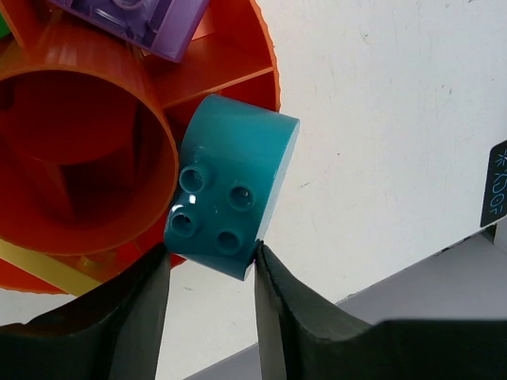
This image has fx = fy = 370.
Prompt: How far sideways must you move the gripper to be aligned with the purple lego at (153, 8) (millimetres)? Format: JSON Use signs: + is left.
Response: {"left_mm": 19}

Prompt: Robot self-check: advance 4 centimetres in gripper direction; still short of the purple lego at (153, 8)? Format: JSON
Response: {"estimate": true}

